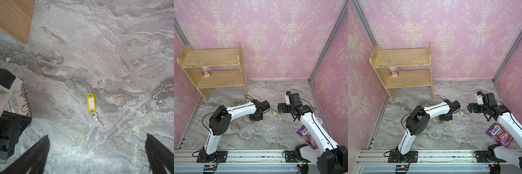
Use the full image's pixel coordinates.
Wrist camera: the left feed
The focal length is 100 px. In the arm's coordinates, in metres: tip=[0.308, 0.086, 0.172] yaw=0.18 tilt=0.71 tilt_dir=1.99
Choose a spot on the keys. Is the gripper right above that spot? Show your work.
Keys: at (91, 103)
Spot straight below the gripper: (108, 120)
Offset right in the picture ≈ -0.045 m
Offset up in the picture ≈ 0.039 m
Picture right, in the arm's axes = (cos(yaw), sin(yaw)) = (cos(0.18), sin(0.18)) = (0.984, 0.179)
Picture up, in the arm's axes = (-sin(yaw), cos(yaw)) = (-0.179, 0.984)
Move = offset right × picture right + offset up × picture up = -0.045 × (0.984, 0.179) + 0.039 × (-0.179, 0.984) = (-0.051, 0.030) m
New position = tip + move = (0.308, 0.086) + (-0.051, 0.030) = (0.257, 0.116) m
Distance to move = √((-0.051)² + 0.030²) = 0.059 m
Lined up (within 0.02 m)? 0.059 ≥ 0.02, so no
